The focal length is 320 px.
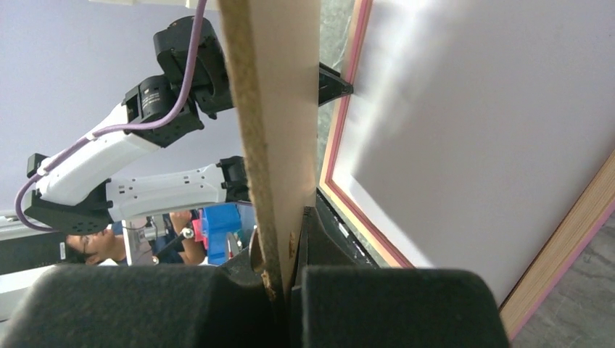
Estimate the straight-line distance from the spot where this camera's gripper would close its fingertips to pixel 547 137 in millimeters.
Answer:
222

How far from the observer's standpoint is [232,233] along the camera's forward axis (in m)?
1.050

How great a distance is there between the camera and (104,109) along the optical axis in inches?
29.14

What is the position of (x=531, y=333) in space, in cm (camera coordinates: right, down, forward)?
(19.3, 14.2, 27.6)

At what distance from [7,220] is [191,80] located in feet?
2.633

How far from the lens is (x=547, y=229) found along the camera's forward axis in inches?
10.06

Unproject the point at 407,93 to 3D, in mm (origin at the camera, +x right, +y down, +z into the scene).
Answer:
(112, -93, 373)

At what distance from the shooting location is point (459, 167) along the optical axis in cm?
32.7

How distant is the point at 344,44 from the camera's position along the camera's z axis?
467mm

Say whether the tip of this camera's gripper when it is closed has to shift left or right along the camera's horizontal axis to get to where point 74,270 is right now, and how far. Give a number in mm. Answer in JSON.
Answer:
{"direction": "left", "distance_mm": 20}

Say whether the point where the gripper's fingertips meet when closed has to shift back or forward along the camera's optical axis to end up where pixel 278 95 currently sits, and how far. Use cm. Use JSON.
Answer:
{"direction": "back", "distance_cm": 7.6}

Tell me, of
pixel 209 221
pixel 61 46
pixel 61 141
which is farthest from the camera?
pixel 209 221

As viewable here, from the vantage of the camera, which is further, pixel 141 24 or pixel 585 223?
pixel 141 24

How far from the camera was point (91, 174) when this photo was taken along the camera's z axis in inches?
17.18

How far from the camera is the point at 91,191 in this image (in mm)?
495

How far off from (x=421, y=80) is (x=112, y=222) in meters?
0.521

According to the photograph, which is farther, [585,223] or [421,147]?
[421,147]

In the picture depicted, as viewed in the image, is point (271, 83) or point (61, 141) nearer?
point (271, 83)

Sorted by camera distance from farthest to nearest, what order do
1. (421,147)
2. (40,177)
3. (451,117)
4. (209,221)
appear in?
(209,221), (40,177), (421,147), (451,117)

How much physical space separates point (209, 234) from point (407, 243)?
31.81 inches

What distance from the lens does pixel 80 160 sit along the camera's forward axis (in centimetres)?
42.2

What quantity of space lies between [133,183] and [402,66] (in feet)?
1.552

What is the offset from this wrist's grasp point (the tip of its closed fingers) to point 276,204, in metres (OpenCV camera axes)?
(-0.003, -0.011, -0.075)

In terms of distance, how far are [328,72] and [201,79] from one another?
0.543 ft

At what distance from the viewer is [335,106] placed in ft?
1.582

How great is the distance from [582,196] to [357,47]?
1.003 feet

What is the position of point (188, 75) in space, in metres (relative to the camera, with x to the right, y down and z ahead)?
(-0.142, -0.110, 0.356)
